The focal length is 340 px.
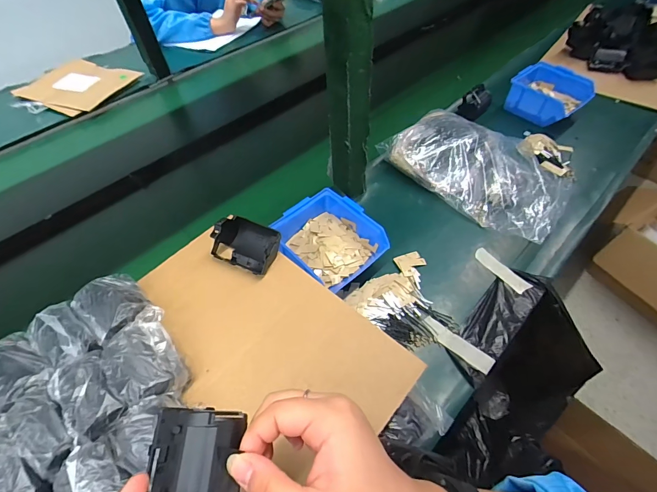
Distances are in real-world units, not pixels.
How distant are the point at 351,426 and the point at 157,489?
112mm

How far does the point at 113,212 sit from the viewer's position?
2.091 ft

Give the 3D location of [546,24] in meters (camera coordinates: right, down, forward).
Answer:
(0.658, -0.670, 1.040)

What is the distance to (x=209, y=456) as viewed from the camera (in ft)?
0.641

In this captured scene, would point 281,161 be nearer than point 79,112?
Yes

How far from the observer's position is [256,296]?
0.385m

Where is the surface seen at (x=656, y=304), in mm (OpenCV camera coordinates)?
(1136, 203, 1195)

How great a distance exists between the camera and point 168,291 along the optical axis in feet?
1.270

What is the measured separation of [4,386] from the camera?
299 mm

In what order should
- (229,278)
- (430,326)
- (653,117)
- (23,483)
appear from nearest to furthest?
(23,483) < (229,278) < (430,326) < (653,117)

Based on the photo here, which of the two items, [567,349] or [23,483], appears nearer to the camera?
[23,483]

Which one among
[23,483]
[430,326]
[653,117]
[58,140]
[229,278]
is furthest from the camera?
[58,140]

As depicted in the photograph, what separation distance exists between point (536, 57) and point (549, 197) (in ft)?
1.810

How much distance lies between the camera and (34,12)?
1937 millimetres

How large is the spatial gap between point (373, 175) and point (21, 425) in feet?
1.870

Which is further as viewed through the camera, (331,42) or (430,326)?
(430,326)

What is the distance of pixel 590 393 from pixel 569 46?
1.085m

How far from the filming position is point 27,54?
2.057 m

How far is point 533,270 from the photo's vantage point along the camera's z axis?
505mm

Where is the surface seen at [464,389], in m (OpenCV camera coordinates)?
(0.162, 0.171, 0.411)

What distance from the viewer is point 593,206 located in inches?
22.21

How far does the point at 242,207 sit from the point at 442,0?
1.159 metres

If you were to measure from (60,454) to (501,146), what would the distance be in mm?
708
